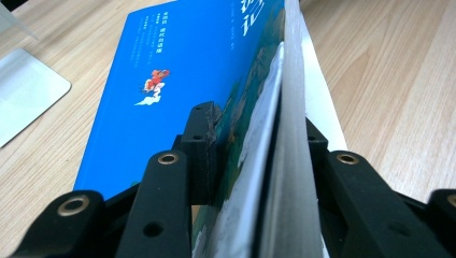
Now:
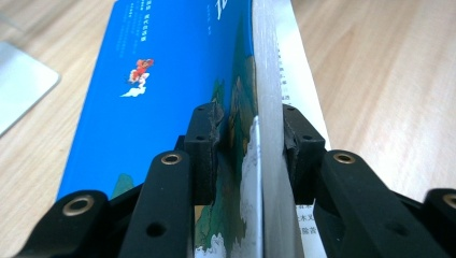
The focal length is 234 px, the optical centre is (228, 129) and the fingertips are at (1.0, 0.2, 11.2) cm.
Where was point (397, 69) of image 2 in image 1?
[415, 94]
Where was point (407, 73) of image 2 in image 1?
[425, 99]
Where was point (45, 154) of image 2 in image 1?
[51, 163]
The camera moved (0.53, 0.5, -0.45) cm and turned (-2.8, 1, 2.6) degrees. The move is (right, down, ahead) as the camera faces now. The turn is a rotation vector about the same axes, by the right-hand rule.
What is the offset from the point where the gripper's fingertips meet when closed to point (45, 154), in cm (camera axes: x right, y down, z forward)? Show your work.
Match in image 1: (51, 163)
Lens distortion: small
Without the rotation = (51, 163) rotated by (2.8, -1, -2.6) degrees = (47, 160)
Shift in y = 160 - 154 = 6 px, too small to triangulate
Depth: about 19.6 cm
Right of the camera = (x - centre x) * depth / focal length = (45 - 228) * 19.6 / 234 = -15.3 cm
Down from the camera = (y - centre y) * depth / focal length = (154 - 129) * 19.6 / 234 = 2.1 cm
Offset = (right, down, depth) - fingertips = (-15.3, 2.1, 19.6) - (1.0, 0.2, 11.2) = (-16.3, 1.9, 8.4) cm
Between the fingers? no
